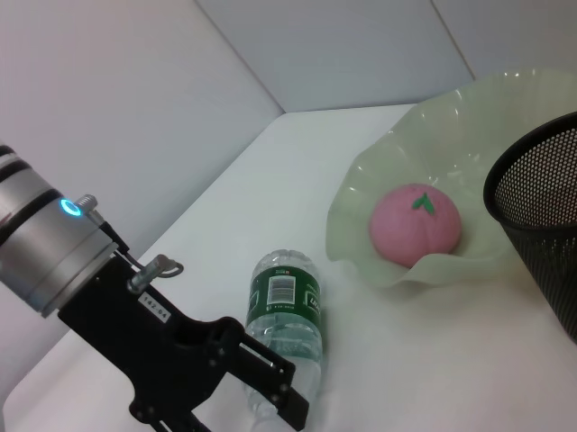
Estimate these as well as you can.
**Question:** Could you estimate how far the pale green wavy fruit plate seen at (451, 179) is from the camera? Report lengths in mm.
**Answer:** 477 mm.

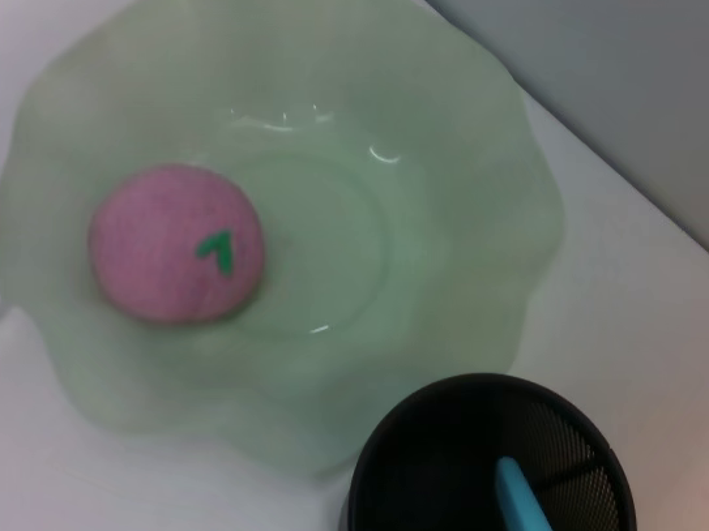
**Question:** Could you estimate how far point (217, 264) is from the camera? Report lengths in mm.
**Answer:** 306 mm.

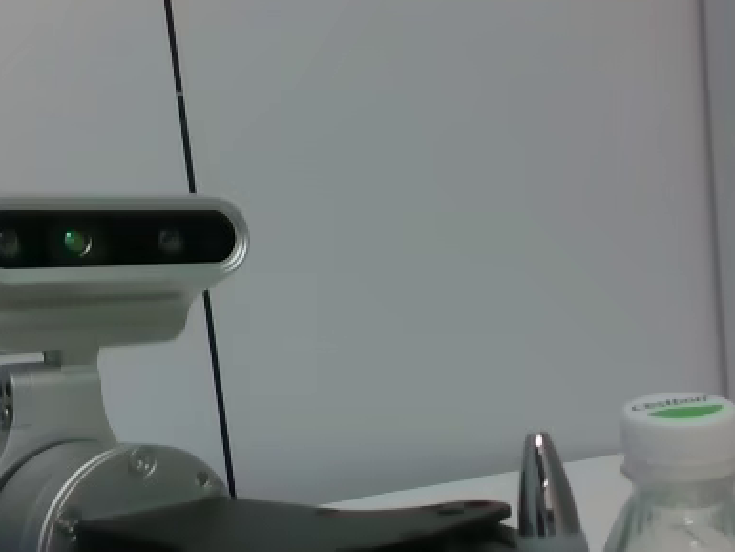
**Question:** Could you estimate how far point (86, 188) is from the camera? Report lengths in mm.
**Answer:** 753 mm.

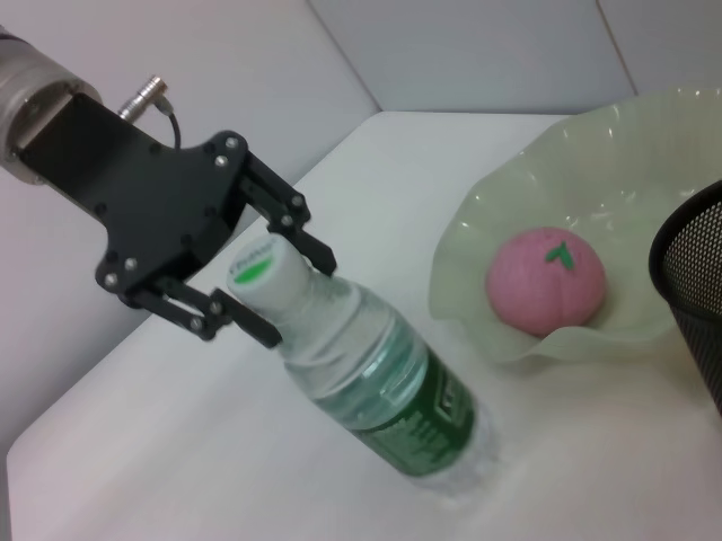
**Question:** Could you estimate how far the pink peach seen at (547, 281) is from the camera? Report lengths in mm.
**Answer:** 381 mm.

